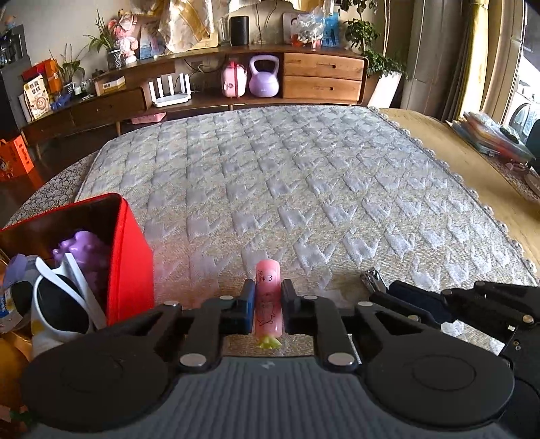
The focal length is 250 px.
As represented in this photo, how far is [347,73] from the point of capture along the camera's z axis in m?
1.281

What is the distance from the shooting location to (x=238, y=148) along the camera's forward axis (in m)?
0.325

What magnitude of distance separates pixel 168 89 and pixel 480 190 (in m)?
1.702

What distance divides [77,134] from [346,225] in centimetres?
221.4

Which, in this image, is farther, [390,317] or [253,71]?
[253,71]

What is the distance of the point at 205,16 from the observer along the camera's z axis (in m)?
1.100

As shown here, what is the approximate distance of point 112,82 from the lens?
1.179 m

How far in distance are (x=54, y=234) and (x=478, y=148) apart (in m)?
0.695

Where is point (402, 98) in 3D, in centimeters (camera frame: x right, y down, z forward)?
(98.9, -92.8, 149.8)

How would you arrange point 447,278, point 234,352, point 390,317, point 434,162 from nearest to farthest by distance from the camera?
point 390,317 → point 234,352 → point 447,278 → point 434,162

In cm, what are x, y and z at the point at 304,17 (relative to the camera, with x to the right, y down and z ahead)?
(22.1, -125.6, 113.4)

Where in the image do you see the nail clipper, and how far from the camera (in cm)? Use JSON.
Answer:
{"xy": [373, 278], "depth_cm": 18.0}

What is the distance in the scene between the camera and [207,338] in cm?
7.2

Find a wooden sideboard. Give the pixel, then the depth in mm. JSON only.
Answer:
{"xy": [321, 78], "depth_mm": 1300}

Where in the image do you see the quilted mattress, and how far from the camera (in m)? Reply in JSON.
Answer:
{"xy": [287, 176], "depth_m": 0.281}

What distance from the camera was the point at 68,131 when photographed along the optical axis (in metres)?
1.279

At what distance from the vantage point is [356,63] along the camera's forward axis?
1.232 m

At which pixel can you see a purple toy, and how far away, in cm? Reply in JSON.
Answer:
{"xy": [82, 246], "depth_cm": 14.1}

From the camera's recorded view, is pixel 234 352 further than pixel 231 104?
No

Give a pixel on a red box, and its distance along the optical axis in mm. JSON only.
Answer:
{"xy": [130, 256], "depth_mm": 146}

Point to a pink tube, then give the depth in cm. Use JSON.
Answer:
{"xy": [268, 297], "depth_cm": 13.8}

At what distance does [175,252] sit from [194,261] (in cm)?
2.1

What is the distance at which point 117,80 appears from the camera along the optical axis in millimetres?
1187
